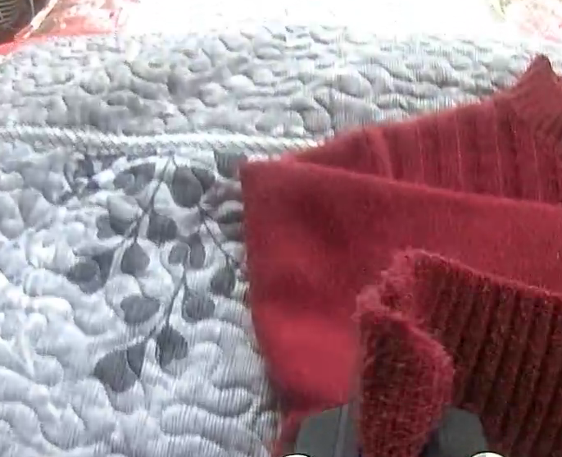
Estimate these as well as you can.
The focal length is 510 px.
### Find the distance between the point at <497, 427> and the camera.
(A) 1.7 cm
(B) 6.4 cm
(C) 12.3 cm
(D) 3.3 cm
(C)

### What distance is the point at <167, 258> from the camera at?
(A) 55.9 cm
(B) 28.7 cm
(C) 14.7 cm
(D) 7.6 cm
(B)

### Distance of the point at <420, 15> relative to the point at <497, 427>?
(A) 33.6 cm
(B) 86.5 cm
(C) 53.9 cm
(B)

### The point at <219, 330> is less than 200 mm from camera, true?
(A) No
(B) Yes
(A)

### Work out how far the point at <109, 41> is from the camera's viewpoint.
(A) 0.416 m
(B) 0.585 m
(A)

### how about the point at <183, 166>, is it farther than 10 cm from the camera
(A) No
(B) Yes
(B)

